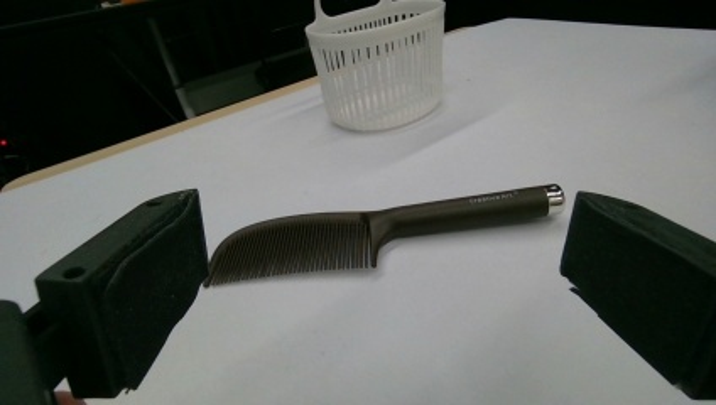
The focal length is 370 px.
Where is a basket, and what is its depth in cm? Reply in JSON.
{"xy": [380, 58], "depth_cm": 30.9}
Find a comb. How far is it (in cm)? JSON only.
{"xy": [372, 232], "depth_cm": 22.2}
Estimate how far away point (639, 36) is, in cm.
48.4
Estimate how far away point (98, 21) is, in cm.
135.5
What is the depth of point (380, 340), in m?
0.17
